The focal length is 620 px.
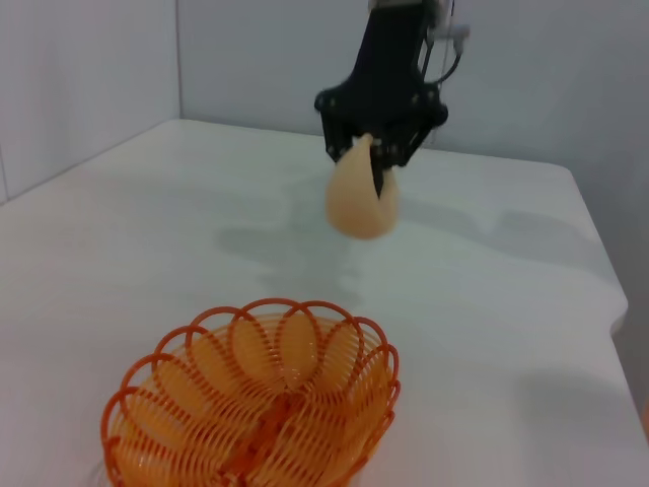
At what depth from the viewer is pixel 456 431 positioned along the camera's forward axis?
1.222 ft

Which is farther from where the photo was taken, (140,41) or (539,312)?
(140,41)

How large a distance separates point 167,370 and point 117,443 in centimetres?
6.2

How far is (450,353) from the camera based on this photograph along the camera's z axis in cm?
44.4

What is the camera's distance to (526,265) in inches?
22.83

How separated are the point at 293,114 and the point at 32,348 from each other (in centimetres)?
58.9

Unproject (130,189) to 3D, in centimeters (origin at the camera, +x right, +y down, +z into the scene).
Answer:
(-20.7, -6.3, 68.6)

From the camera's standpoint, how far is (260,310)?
46.4 centimetres

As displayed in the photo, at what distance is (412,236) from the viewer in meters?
0.623

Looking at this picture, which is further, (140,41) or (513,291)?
(140,41)

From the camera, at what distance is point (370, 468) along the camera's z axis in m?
0.342

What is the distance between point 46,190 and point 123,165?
109 mm

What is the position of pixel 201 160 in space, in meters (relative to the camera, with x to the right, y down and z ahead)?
(-0.149, -0.110, 0.792)

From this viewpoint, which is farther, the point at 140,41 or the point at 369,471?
the point at 140,41

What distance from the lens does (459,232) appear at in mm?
639

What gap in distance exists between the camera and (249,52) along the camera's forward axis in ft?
2.932

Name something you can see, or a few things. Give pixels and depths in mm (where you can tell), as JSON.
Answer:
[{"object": "basket", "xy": [255, 406], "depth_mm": 360}, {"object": "pastry", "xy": [356, 198]}]

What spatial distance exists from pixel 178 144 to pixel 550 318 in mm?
546
